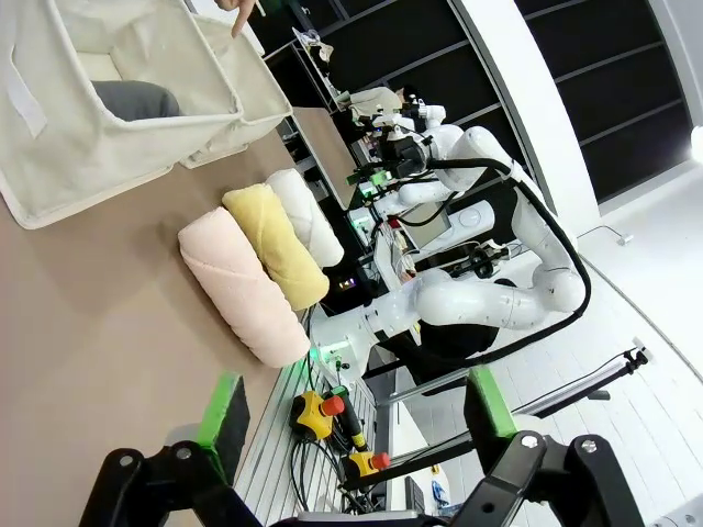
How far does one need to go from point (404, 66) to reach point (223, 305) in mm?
4459

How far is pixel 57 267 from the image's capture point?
27.5cm

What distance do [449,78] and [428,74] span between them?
246mm

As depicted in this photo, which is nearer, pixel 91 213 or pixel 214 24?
pixel 91 213

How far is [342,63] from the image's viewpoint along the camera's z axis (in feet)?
13.846

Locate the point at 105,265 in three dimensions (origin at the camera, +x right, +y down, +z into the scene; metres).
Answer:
(-0.232, -0.005, 0.332)

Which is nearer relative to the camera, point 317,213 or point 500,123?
point 317,213

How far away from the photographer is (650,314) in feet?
8.826

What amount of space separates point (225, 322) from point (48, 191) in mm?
280

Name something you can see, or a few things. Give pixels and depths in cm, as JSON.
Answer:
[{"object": "dark grey roll", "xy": [132, 100], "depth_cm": 34.7}]

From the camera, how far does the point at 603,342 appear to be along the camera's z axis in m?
2.832

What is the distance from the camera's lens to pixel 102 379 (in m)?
0.277

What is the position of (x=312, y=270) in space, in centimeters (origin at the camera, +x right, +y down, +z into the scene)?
(-5.8, 0.1, 63.4)

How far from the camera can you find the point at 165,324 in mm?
379

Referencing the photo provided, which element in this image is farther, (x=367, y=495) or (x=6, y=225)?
(x=367, y=495)

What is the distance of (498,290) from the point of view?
0.897 meters

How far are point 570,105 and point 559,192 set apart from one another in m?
1.047

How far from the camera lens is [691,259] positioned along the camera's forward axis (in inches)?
108.79
